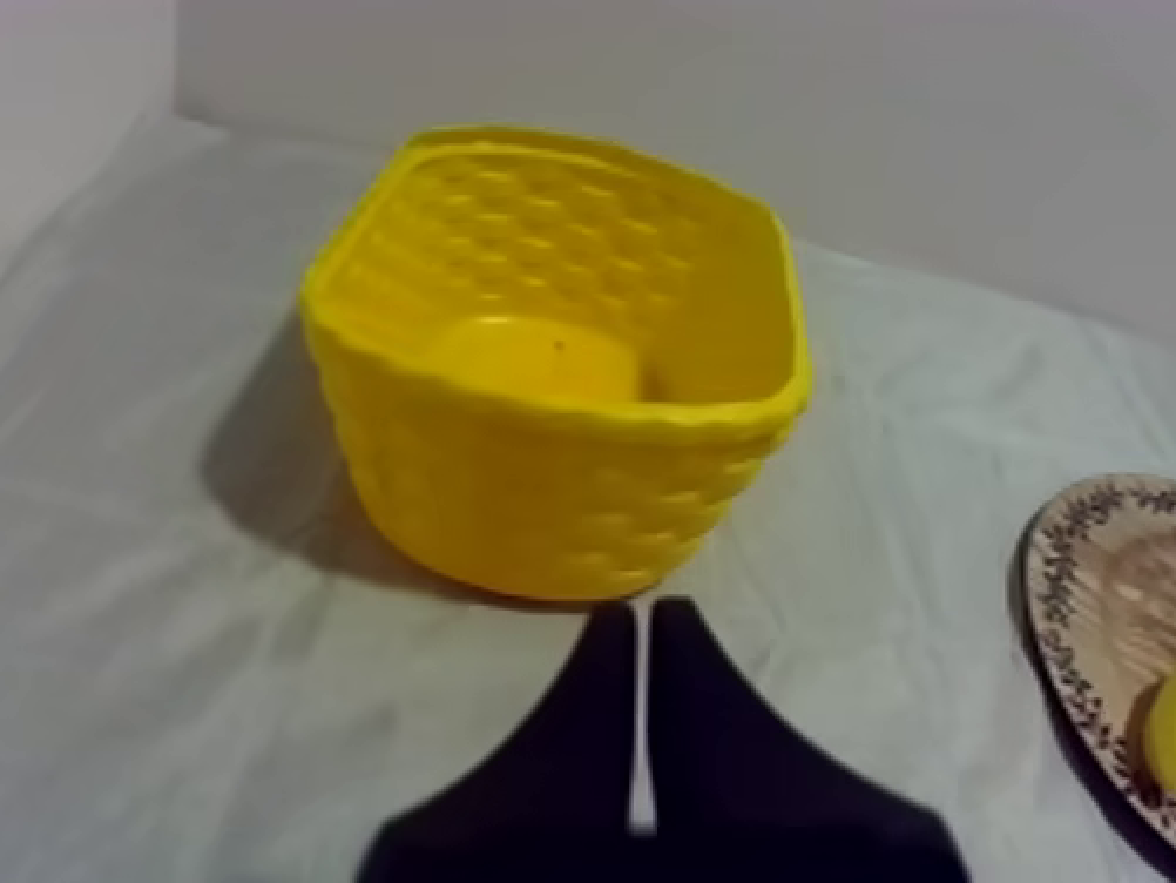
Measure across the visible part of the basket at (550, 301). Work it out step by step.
Physical size ≈ 17.6 cm
Edges: (306, 286), (778, 443)
Size in the image = √((778 − 306)² + (443 − 286)²) = 497 px
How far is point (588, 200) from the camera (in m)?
0.48
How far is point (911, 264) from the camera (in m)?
0.71
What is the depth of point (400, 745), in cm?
29.9
